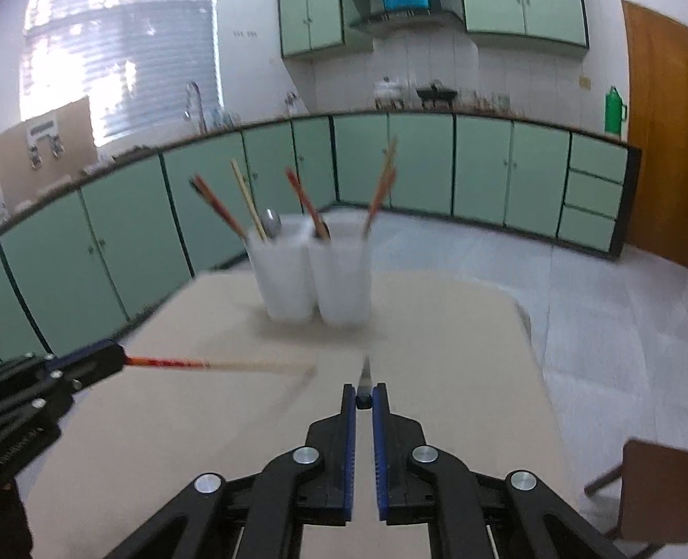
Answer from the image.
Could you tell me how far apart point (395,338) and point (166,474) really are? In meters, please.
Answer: approx. 0.298 meters
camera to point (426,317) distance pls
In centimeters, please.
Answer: approx. 40.5 centimeters
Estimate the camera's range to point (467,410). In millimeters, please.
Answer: approx. 270 millimeters
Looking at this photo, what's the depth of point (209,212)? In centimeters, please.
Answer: approx. 156.3 centimeters
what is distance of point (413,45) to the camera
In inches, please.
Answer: approx. 80.7 inches
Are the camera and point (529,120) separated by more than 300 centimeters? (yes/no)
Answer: no
